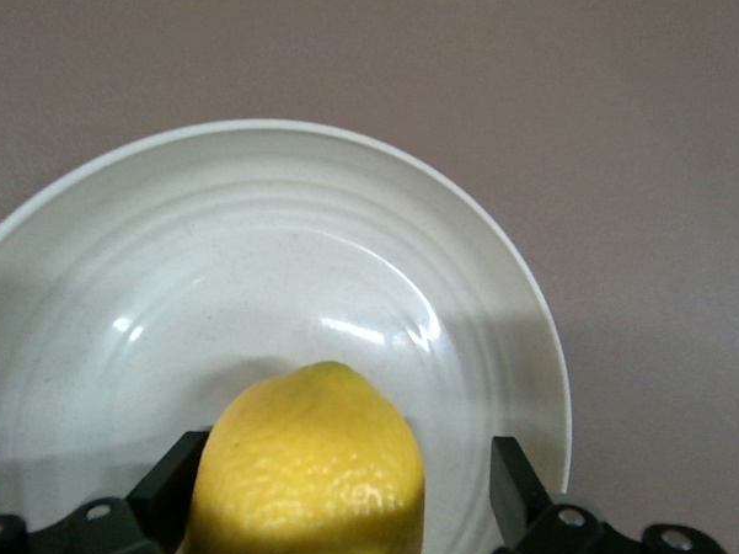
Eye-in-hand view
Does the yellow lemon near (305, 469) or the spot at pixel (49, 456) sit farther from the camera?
spot at pixel (49, 456)
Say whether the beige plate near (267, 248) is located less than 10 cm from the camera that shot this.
No.
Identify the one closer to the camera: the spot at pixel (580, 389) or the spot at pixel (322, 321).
spot at pixel (322, 321)
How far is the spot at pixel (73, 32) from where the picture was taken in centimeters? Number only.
15.2
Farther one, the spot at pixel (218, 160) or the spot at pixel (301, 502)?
spot at pixel (218, 160)
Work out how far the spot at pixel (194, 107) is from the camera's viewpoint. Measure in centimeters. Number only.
16.1
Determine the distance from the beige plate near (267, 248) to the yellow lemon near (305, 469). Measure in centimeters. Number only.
7.6
